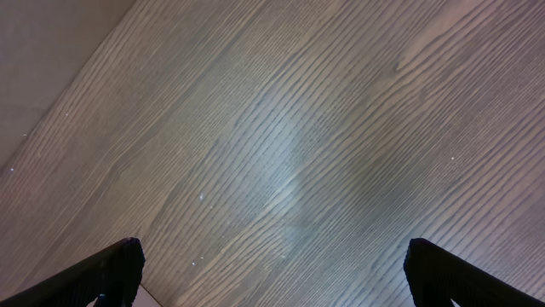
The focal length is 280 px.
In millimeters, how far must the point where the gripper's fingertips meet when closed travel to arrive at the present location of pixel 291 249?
327

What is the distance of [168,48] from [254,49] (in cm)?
13.9

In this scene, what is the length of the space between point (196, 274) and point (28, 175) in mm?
341

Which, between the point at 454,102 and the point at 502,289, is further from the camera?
the point at 454,102

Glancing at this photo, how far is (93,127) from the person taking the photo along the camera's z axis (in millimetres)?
453

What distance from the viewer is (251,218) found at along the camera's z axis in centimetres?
41.1

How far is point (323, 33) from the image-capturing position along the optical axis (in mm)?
395

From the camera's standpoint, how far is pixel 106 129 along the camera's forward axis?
44.9cm

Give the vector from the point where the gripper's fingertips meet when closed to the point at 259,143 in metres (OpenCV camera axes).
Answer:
(-0.016, -0.048, 0.315)

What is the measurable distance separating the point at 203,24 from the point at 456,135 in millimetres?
397

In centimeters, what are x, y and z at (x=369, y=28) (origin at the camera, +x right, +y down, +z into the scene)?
(13.9, -17.4, 38.6)

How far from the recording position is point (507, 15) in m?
0.359

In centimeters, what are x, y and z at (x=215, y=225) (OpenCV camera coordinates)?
(-8.4, 11.1, 42.0)

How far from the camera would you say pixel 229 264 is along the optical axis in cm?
41.7

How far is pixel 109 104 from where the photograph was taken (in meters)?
0.448

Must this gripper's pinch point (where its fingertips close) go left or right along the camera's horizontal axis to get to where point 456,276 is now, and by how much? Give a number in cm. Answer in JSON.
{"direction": "right", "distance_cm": 4.8}

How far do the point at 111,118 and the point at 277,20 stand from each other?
30.4 centimetres

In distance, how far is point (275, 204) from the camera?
406 mm

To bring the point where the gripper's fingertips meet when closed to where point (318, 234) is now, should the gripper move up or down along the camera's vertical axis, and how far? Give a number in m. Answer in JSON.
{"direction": "down", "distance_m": 0.082}

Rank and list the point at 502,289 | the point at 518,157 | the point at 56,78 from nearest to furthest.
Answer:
1. the point at 502,289
2. the point at 518,157
3. the point at 56,78

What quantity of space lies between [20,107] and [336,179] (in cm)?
49.0

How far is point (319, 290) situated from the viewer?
0.396m

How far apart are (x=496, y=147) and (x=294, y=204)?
278 millimetres

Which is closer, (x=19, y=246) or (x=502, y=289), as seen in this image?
(x=502, y=289)

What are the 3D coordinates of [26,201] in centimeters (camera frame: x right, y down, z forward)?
(-42.0, 8.5, 47.3)

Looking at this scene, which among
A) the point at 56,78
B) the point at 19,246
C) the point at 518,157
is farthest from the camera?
the point at 19,246

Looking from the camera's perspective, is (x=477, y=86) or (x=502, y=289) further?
(x=477, y=86)
